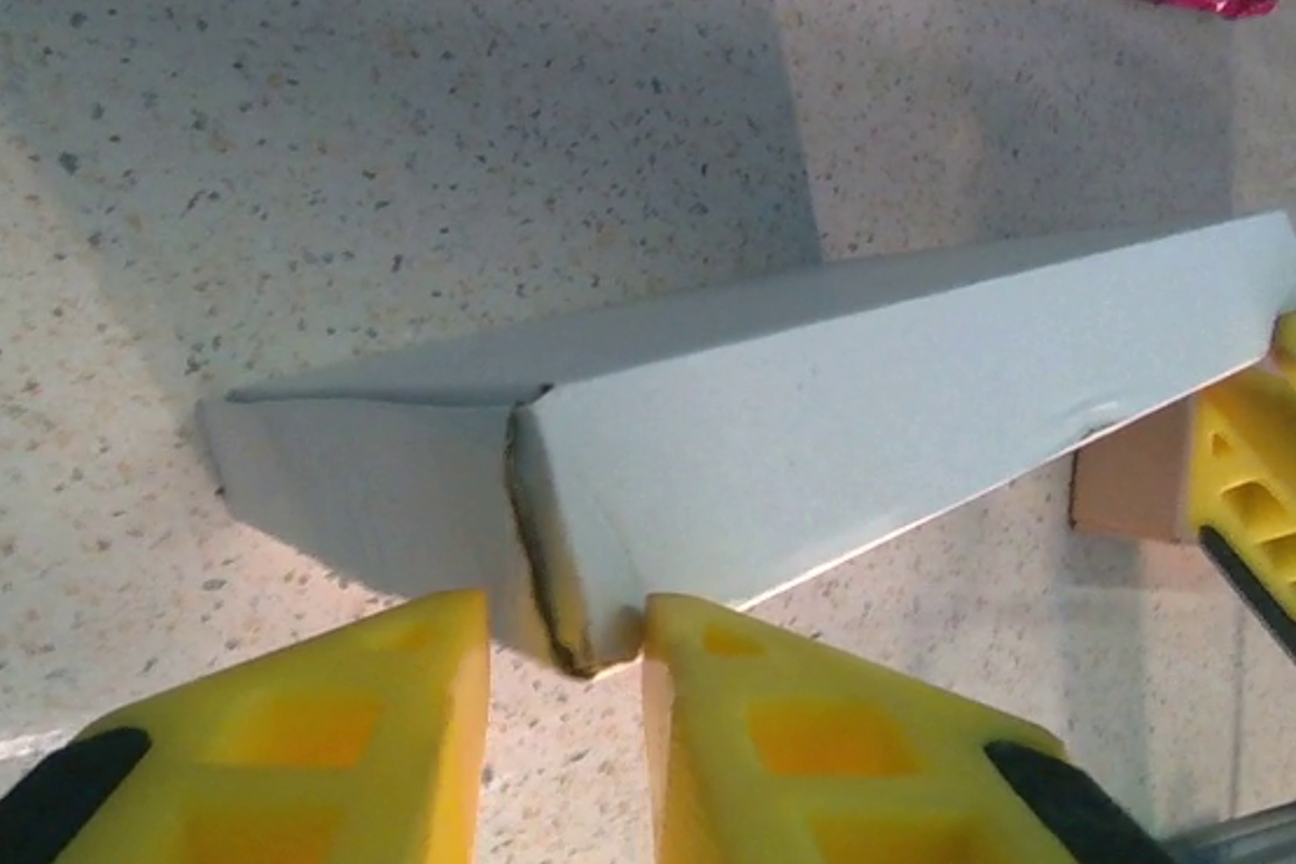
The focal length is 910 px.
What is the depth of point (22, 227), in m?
0.176
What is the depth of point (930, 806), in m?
0.057
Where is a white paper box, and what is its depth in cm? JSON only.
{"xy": [720, 440], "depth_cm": 10.8}
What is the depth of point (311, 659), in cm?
7.4
